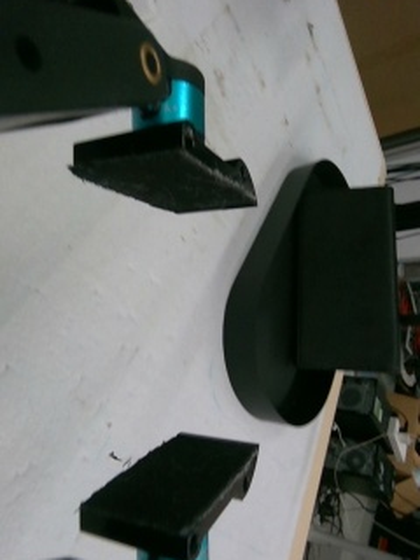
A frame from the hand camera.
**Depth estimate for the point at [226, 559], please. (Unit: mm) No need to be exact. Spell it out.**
two hundred seventy-five millimetres

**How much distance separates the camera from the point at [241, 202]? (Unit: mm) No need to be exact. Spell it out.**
one hundred eleven millimetres

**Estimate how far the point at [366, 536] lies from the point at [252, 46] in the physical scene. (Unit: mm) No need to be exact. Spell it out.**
two thousand seven hundred thirty-two millimetres

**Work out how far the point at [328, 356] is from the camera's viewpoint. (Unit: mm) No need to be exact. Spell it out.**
three hundred fifty-five millimetres

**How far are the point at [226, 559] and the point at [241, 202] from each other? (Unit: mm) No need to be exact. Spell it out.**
two hundred eighty-three millimetres

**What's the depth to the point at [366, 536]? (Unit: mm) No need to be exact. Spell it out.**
two thousand two hundred thirty-two millimetres

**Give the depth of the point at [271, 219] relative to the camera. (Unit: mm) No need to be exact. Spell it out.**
three hundred forty-four millimetres

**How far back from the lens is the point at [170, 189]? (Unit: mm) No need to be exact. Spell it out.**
ninety-eight millimetres

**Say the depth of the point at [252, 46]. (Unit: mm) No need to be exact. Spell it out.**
three hundred sixty-six millimetres

